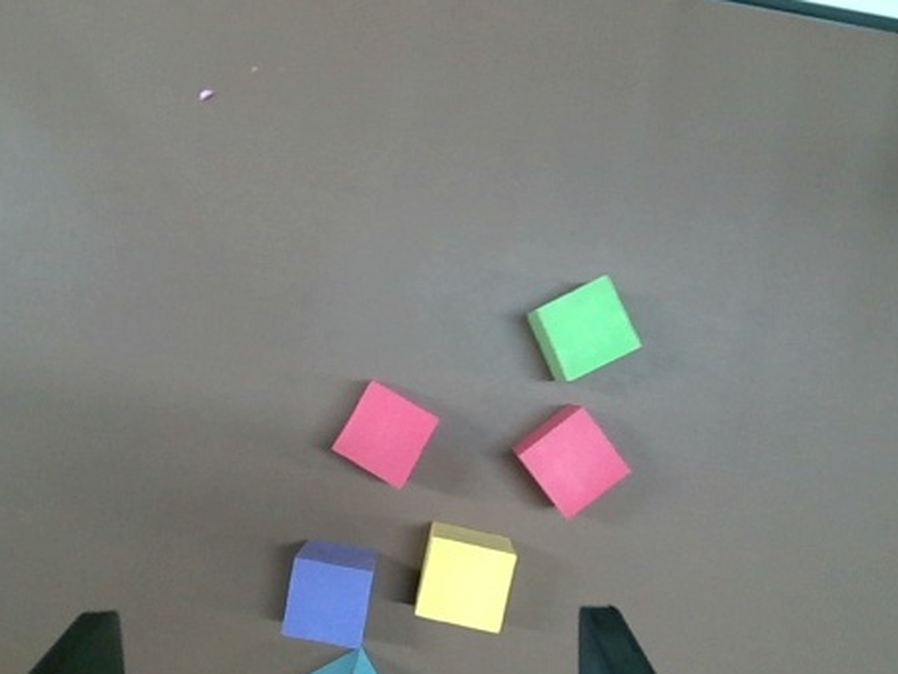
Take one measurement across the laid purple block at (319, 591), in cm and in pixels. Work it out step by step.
Physical size ~ 5.9 cm
Edges: (289, 586), (368, 599)
Size in pixels = sqrt((368 - 289)**2 + (599 - 586)**2) = 80 px
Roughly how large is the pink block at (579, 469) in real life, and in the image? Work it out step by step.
Physical size ~ 6.6 cm
Edges: (545, 423), (600, 497)
Size in pixels = sqrt((600 - 545)**2 + (497 - 423)**2) = 92 px
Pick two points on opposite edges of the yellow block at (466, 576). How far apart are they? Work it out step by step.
Physical size ~ 6.4 cm
Edges: (424, 568), (510, 586)
Size in pixels = sqrt((510 - 424)**2 + (586 - 568)**2) = 88 px
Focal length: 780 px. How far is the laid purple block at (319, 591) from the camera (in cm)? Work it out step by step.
Distance from the camera = focal length * physical size / size in pixels = 780 * 5.9 / 80 = 57.5 cm
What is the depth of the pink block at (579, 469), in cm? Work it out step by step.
Distance from the camera = focal length * physical size / size in pixels = 780 * 6.6 / 92 = 56.0 cm
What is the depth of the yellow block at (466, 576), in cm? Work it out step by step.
Distance from the camera = focal length * physical size / size in pixels = 780 * 6.4 / 88 = 56.7 cm
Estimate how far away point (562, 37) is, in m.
0.639
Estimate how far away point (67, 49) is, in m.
0.656
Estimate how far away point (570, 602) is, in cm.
62.0
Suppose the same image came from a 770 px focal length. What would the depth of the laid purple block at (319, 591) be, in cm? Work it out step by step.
Distance from the camera = focal length * physical size / size in pixels = 770 * 5.9 / 80 = 56.8 cm
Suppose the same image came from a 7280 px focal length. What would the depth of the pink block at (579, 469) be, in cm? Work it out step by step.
Distance from the camera = focal length * physical size / size in pixels = 7280 * 6.6 / 92 = 522.3 cm
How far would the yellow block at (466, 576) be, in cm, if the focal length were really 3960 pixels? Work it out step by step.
Distance from the camera = focal length * physical size / size in pixels = 3960 * 6.4 / 88 = 288.0 cm
